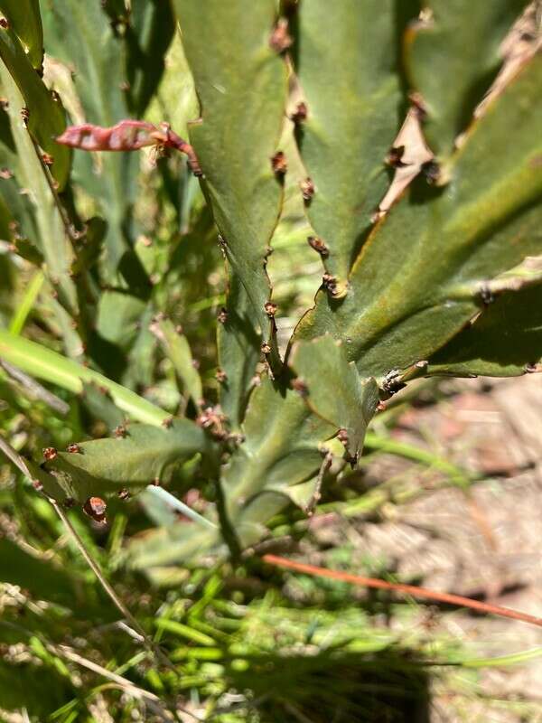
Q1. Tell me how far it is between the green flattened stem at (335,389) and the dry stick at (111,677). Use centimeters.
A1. 6.9

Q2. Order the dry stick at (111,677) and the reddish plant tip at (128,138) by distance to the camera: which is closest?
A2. reddish plant tip

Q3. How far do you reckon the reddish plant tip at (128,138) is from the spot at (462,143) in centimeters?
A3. 4.4

